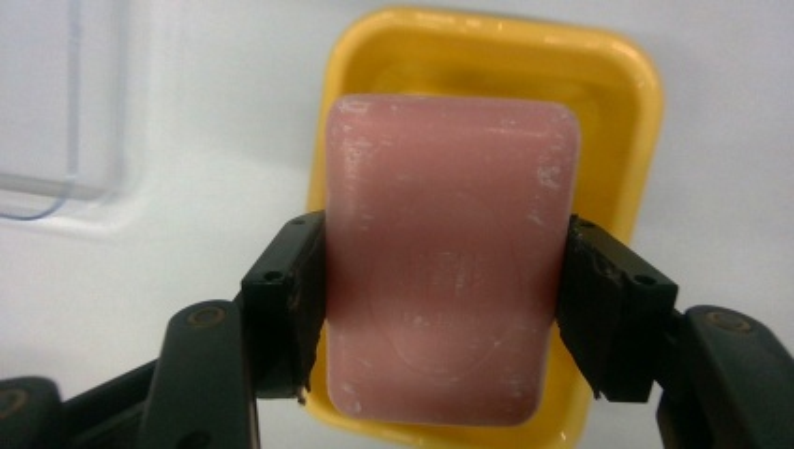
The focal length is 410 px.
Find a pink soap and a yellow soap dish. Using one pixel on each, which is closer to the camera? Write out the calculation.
Pink soap: at (454, 167), depth ~ 7.1 cm
Yellow soap dish: at (412, 51), depth ~ 12.2 cm
Compare the depths: 7.1 < 12.2
Closer: pink soap
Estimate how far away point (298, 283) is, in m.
0.071
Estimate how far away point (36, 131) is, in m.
0.171
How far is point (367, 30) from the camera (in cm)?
11.3
